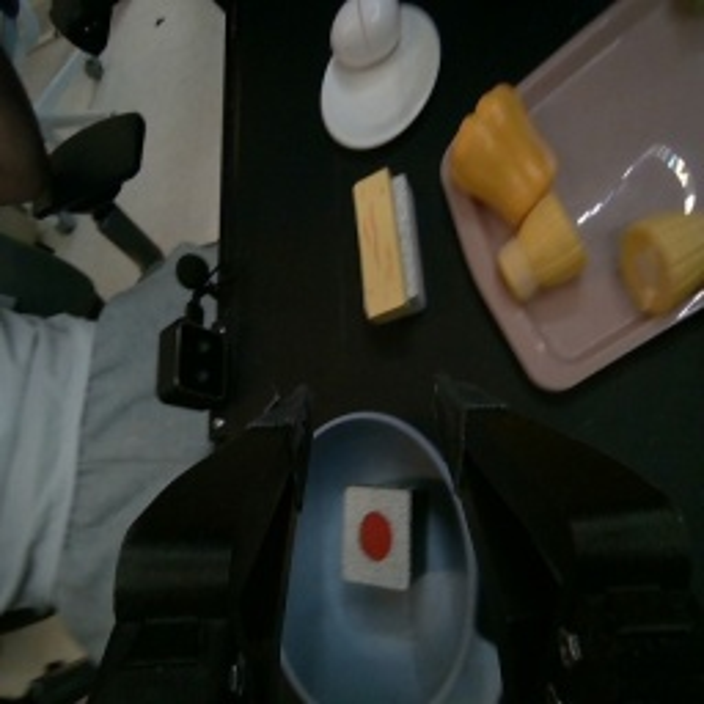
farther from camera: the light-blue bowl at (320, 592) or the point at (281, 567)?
light-blue bowl at (320, 592)

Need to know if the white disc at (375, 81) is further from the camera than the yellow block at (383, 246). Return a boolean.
true

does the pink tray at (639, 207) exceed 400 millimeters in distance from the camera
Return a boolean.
false

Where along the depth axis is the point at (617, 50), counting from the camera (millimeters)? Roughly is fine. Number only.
275

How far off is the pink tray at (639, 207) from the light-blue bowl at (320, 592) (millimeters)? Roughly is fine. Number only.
262

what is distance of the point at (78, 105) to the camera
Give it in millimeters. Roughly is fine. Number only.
2174

